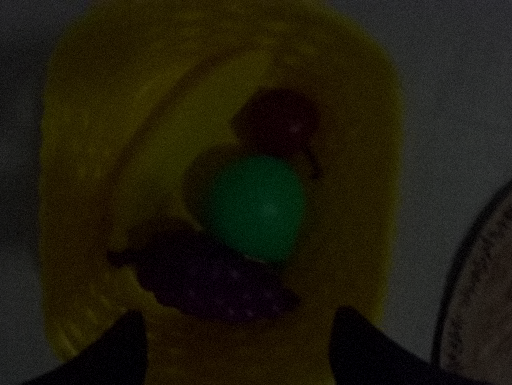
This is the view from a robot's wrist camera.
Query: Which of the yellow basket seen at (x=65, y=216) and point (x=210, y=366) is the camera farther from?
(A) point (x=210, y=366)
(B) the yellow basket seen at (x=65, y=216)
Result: A
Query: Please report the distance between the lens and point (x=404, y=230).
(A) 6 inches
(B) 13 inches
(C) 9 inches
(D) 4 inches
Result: B
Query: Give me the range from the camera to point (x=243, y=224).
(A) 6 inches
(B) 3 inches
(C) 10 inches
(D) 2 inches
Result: C
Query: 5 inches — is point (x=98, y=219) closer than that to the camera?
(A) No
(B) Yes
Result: A
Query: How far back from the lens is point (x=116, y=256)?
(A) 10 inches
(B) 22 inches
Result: A
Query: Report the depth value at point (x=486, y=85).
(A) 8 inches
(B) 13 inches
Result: B
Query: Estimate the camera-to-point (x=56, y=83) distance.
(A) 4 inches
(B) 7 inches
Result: B
